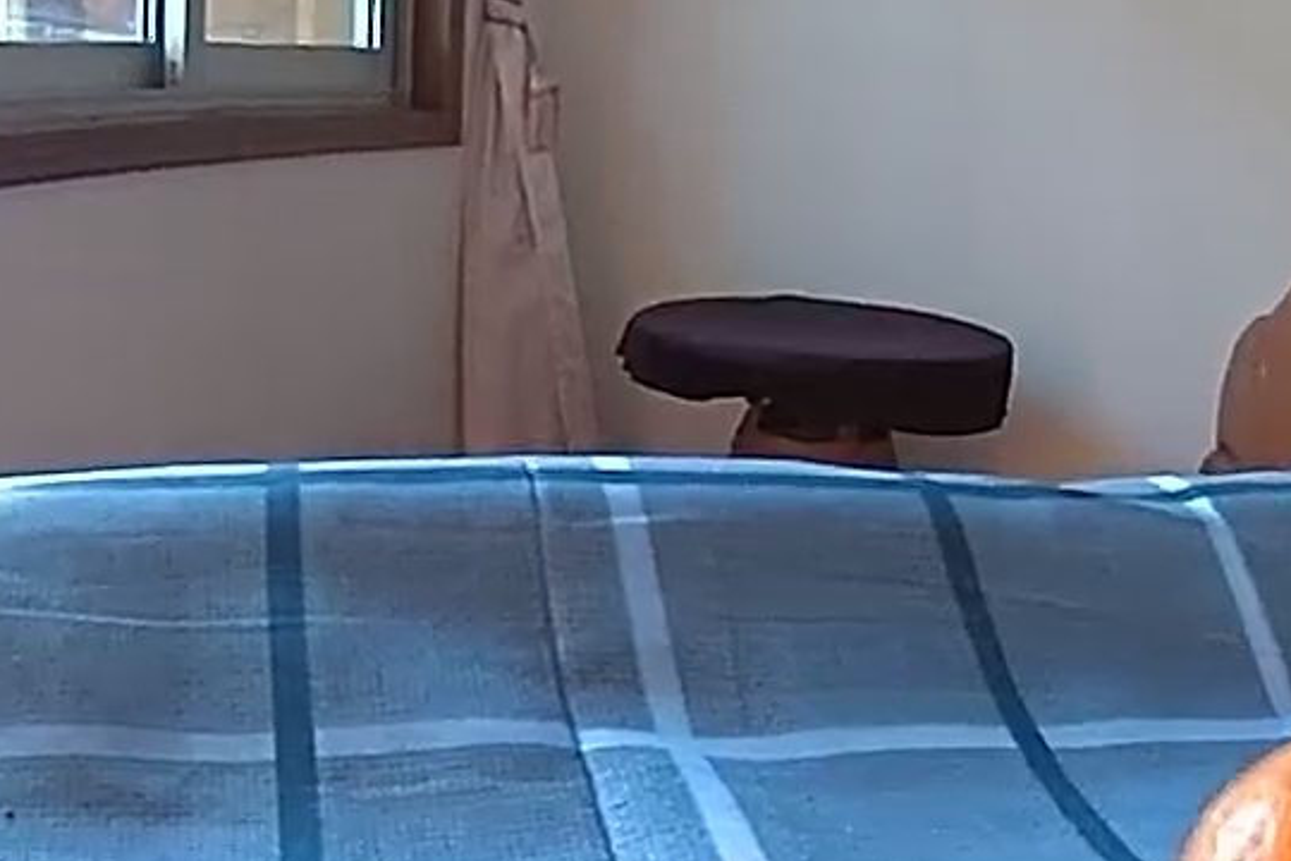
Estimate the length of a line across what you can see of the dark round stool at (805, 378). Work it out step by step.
True span ≈ 57.4 cm
Endpoints: (621, 363), (1007, 395)
Span in the image = √((1007 − 621)² + (395 − 363)²) = 387 px
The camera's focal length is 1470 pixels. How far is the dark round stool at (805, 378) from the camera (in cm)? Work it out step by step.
Depth = focal length × true span / span in the image = 1470 × 57.4 / 387 = 218.0 cm
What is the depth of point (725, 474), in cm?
46.5
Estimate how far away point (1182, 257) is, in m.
2.352
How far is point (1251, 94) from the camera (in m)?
2.223
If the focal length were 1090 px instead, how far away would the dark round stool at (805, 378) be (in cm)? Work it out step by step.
Depth = focal length × true span / span in the image = 1090 × 57.4 / 387 = 161.7 cm
